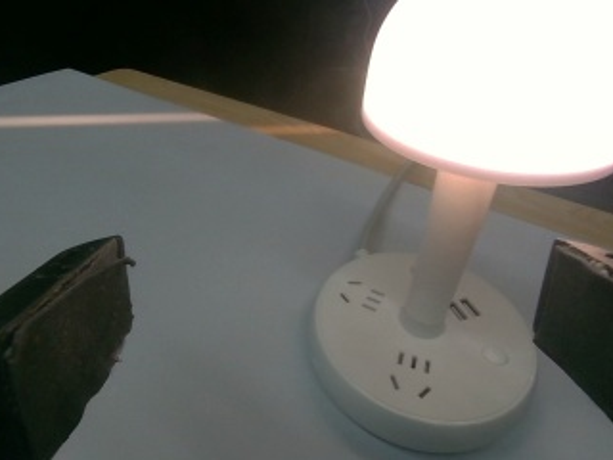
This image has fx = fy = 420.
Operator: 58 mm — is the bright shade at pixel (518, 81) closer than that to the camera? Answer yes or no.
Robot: No.
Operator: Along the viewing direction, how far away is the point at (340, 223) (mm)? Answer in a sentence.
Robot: The range from the camera to the point at (340, 223) is 341 mm.
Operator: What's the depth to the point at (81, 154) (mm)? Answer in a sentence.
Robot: The range from the camera to the point at (81, 154) is 407 mm.
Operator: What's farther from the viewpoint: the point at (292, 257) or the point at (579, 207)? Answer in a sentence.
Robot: Looking at the point at (292, 257) and the point at (579, 207), the one further back is the point at (579, 207).
